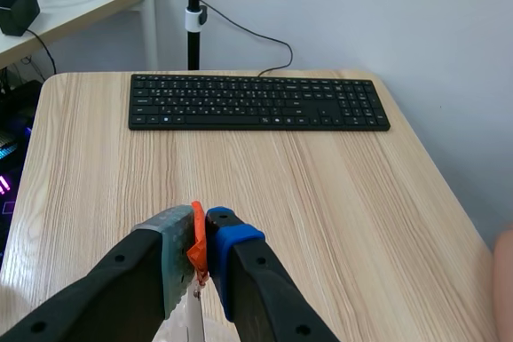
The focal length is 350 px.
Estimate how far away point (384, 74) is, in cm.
64.2
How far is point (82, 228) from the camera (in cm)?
41.2
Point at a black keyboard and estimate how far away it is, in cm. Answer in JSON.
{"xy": [167, 102], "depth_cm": 53.2}
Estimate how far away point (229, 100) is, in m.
0.548
